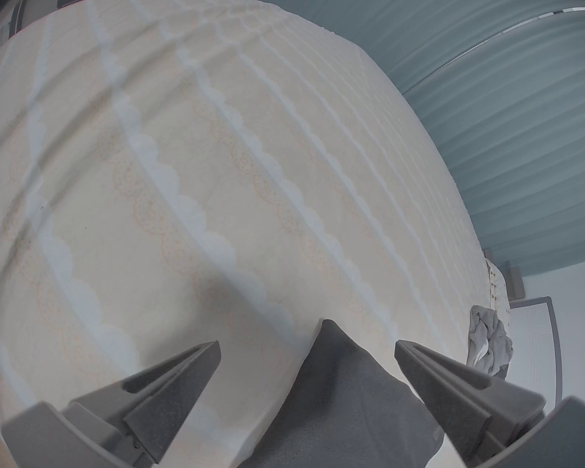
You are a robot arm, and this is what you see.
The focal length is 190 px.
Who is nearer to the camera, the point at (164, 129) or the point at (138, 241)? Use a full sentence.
Out of the point at (164, 129) and the point at (138, 241), closest to the camera is the point at (138, 241).

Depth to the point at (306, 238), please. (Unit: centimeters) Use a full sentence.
The camera is separated from the point at (306, 238) by 14.9 cm.

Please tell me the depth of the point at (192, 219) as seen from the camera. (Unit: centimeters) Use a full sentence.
The z-distance from the camera to the point at (192, 219) is 10.9 cm.

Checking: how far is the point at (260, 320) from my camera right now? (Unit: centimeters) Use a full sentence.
Looking through the camera, the point at (260, 320) is about 11.0 cm away.

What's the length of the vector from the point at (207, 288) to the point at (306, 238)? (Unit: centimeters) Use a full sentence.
The distance of the point at (207, 288) from the point at (306, 238) is about 8.1 cm.

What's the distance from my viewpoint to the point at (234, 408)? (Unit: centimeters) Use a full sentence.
Seen from the camera, the point at (234, 408) lies at a depth of 8.1 cm.

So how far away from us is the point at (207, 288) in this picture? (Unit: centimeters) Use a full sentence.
Relative to the camera, the point at (207, 288) sits at a depth of 10.1 cm.

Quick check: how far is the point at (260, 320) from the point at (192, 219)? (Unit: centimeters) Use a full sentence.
The Euclidean distance from the point at (260, 320) to the point at (192, 219) measures 7.4 cm.

